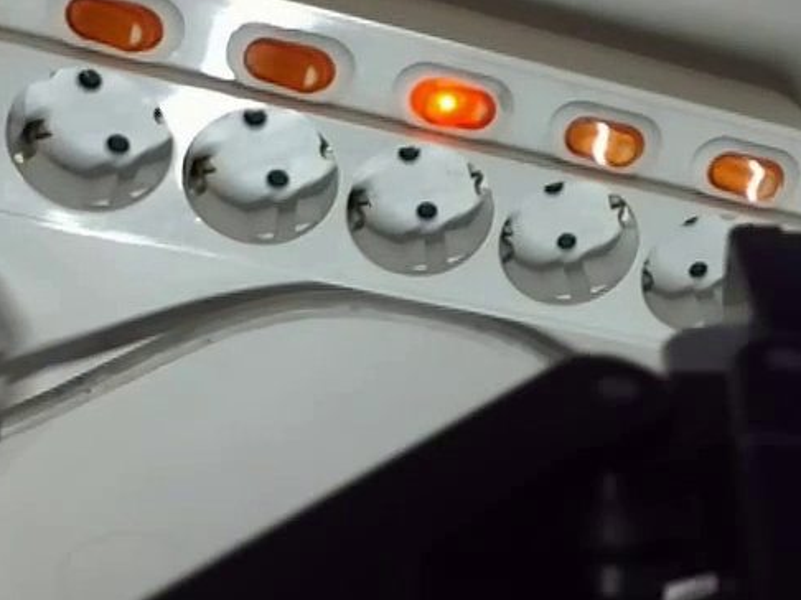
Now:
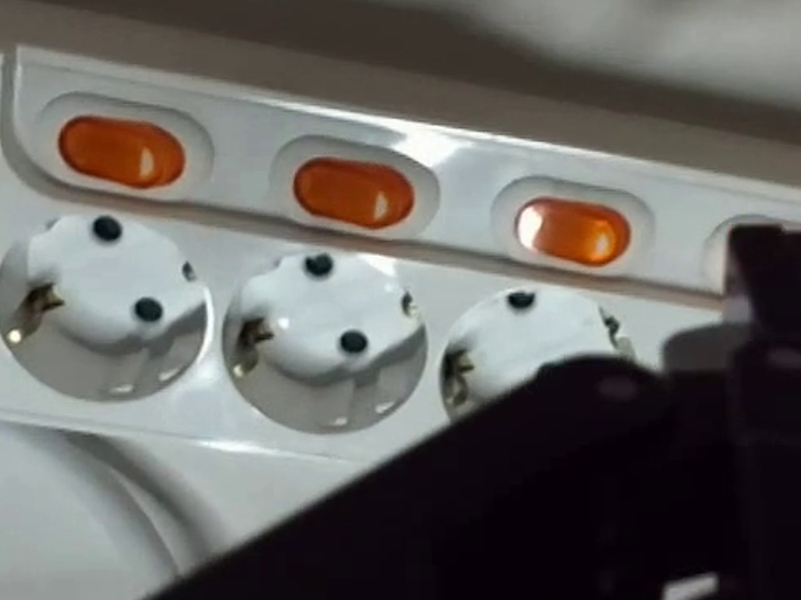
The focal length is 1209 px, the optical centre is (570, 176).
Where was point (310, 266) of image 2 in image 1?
[82, 80]
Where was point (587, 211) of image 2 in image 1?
[300, 50]
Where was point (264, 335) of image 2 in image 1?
[43, 133]
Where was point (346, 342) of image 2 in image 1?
[112, 143]
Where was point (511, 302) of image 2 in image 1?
[246, 120]
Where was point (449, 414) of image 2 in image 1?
[189, 201]
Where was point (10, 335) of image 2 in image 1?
out of view
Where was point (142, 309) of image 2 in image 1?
out of view
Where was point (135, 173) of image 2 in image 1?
out of view
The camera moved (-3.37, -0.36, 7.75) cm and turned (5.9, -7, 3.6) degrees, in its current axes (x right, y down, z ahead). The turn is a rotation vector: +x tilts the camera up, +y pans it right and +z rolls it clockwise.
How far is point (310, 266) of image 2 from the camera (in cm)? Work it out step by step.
Same point in image 1: (82, 80)
Lens distortion: small
With the camera's turn undone = (82, 80) rotated by (-5.9, 7, -3.6) degrees = (246, 231)
Disparity in x = 246 - 310 = -64 px
Pixels from centre = 246 - 570 = -324 px
Depth = (focal length * move right - pixels from centre * move ahead) / disparity = (1209 * (-3.37) - (-324) * 7.75) / (-64) = (-4074.33 - (-2511)) / (-64) = -1563.33 / (-64) = 24.4 cm
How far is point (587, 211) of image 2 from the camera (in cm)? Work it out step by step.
Same point in image 1: (300, 50)
Lens distortion: small
With the camera's turn undone = (300, 50) rotated by (-5.9, 7, -3.6) degrees = (449, 188)
Disparity in x = 449 - 587 = -138 px
Pixels from centre = 449 - 570 = -121 px
Depth = (focal length * move right - pixels from centre * move ahead) / disparity = (1209 * (-3.37) - (-121) * 7.75) / (-138) = (-4074.33 - (-937.75)) / (-138) = -3136.58 / (-138) = 22.7 cm
